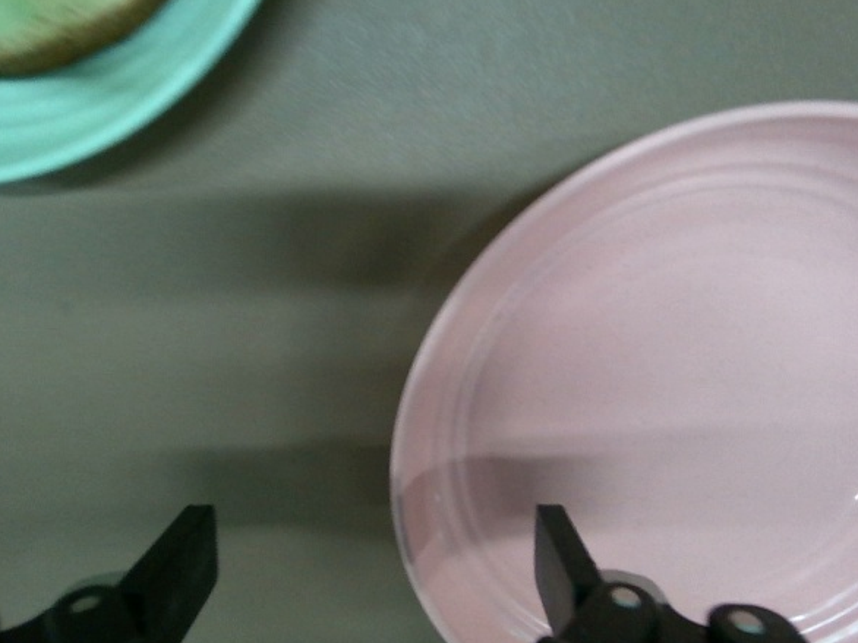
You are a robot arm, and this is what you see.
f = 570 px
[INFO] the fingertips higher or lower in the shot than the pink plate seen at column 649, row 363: lower
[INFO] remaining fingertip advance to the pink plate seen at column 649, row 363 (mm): 10
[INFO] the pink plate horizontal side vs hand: right
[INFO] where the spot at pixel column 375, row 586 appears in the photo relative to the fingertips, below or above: below
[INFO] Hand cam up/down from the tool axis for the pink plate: up
